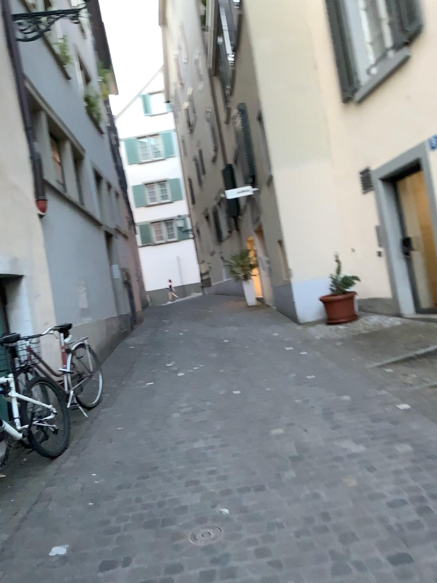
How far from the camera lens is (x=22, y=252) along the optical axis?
468cm

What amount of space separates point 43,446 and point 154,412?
3.69ft

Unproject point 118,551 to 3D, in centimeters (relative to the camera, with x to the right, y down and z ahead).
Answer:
(-49, 132, 240)

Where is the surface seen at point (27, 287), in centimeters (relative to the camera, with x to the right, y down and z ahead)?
(-185, 2, 472)

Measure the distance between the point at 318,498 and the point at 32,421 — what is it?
219 centimetres

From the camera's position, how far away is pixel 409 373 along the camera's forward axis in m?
4.48

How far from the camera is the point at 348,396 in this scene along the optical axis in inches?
162

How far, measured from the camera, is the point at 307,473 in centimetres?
288

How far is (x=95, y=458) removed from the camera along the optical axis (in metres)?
3.65

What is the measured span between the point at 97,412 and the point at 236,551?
9.61 ft

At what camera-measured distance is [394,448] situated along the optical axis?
120 inches

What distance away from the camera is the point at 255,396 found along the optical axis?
4.57 meters

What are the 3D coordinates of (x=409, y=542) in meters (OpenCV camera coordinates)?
(0.85, 1.13, 2.13)

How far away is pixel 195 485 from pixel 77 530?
72 cm

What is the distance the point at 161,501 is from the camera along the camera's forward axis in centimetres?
283

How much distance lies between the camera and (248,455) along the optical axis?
10.7 ft
